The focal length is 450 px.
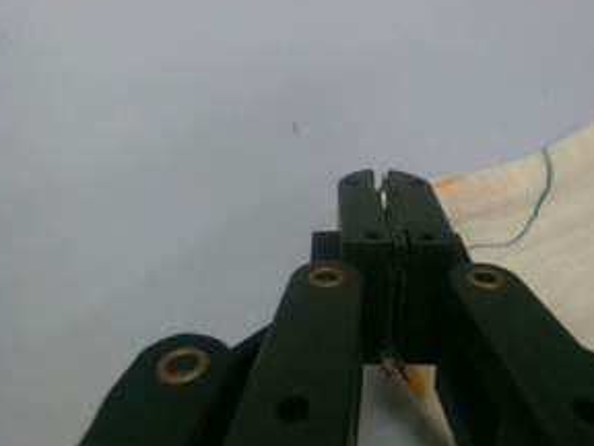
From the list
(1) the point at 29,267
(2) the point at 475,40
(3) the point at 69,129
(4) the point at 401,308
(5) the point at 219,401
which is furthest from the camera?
(2) the point at 475,40

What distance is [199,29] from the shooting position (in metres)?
0.167

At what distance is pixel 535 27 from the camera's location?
0.563ft

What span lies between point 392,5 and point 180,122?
0.099 meters

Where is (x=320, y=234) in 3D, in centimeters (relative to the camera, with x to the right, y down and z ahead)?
(0.5, 0.2, 9.7)

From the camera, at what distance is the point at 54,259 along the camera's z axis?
0.122 m

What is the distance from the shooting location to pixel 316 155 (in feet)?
0.457

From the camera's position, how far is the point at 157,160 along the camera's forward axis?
138 millimetres

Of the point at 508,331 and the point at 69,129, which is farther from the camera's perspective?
the point at 69,129

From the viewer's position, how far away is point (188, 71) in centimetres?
15.7

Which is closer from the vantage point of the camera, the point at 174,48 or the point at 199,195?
the point at 199,195

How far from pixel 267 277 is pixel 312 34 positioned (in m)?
0.098

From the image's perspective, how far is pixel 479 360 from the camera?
0.061 meters

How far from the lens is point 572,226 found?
0.411 ft

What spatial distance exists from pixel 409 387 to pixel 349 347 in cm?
4.5

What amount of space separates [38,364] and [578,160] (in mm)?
163

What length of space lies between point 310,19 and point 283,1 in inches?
0.58

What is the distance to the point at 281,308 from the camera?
0.069 m

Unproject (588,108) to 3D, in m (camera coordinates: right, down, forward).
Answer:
(0.106, -0.042, 0.150)

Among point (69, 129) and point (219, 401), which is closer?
point (219, 401)

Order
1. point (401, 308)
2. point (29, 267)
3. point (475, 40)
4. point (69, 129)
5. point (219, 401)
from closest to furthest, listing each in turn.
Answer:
point (219, 401), point (401, 308), point (29, 267), point (69, 129), point (475, 40)

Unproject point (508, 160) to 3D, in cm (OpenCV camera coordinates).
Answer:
(6.9, -2.1, 13.9)

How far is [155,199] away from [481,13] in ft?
0.482
